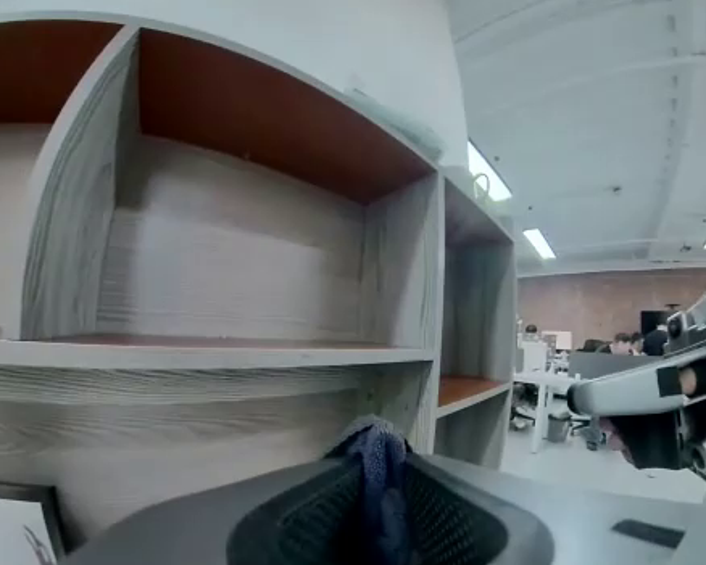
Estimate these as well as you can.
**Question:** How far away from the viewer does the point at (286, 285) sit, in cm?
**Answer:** 28.7 cm or so.

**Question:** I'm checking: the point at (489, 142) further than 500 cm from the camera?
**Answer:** nope

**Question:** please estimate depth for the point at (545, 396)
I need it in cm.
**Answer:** Somewhere near 187.7 cm.

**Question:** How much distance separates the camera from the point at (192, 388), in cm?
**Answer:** It's roughly 20.2 cm from the lens.

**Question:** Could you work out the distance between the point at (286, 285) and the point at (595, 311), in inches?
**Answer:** About 211.0 in.

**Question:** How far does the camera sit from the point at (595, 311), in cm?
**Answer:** 318.4 cm.

